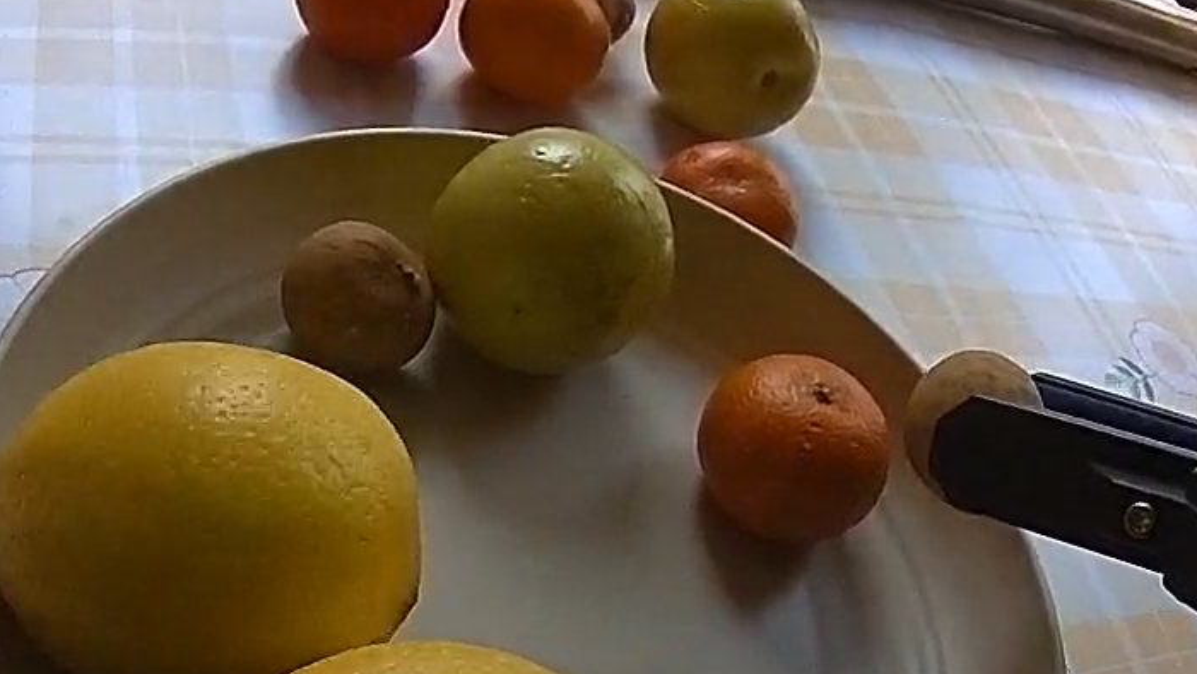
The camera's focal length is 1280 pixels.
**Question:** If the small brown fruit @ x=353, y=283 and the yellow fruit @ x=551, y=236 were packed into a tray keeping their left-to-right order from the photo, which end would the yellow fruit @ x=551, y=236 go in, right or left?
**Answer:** Right

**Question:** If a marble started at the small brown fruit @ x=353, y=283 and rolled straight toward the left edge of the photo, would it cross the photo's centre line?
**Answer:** No

